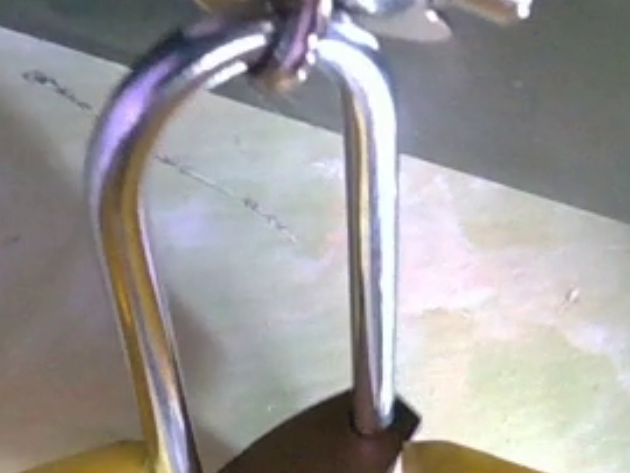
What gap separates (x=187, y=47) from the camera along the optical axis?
0.062m

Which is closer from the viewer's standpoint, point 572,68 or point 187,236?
point 572,68

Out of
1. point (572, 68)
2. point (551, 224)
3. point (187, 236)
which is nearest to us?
point (572, 68)

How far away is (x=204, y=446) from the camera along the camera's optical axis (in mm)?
117

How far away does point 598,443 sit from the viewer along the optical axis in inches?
5.73

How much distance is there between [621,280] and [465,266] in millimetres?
29

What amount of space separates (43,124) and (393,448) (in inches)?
2.12

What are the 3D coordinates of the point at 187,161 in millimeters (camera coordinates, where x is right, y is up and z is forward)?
(-16, 10, 115)

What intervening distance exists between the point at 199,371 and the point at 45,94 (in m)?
0.039

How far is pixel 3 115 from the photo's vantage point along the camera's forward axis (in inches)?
4.11

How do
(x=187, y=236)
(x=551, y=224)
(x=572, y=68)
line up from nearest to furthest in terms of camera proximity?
(x=572, y=68)
(x=187, y=236)
(x=551, y=224)

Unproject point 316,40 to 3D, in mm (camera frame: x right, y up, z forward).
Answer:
(0, 14, 62)

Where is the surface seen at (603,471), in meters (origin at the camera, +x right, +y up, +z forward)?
(0.044, -0.036, 0.146)

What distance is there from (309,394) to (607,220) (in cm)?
5.6

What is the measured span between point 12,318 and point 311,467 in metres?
0.039

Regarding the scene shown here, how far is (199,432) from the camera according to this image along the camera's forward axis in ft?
0.383

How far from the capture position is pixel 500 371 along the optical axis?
0.137m

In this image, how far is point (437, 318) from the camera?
132 mm

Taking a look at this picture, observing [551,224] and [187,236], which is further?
[551,224]

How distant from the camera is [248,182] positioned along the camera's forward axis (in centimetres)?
11.8

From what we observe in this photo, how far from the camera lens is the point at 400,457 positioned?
0.093 meters

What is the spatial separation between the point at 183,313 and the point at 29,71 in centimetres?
3.5
